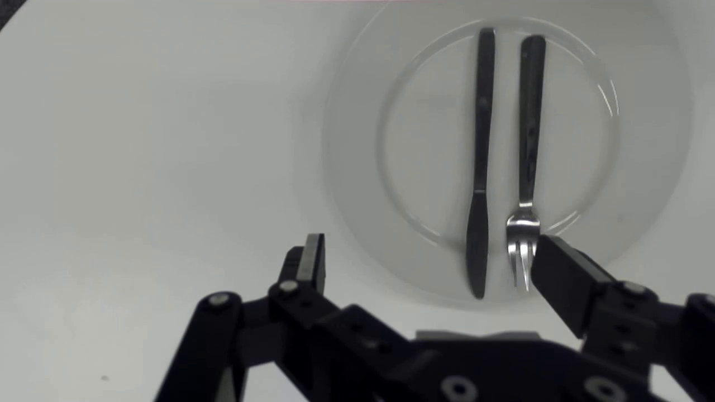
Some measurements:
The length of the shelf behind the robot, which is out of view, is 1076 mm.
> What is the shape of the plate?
The plate is round.
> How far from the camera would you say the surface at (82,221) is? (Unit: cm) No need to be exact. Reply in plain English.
35 centimeters or so.
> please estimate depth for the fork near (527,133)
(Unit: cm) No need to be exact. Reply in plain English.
The fork near (527,133) sits about 29 centimeters away.
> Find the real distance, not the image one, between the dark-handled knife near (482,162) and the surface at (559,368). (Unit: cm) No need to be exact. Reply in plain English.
It comes to 24 centimeters.
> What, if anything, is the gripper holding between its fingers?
The gripper is not holding anything between its fingers.
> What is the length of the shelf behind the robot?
The shelf behind the robot is 1076 mm long.
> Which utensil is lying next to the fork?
A knife is lying next to the fork.
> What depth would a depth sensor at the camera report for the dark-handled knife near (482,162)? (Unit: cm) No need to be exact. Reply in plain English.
30 centimeters or so.
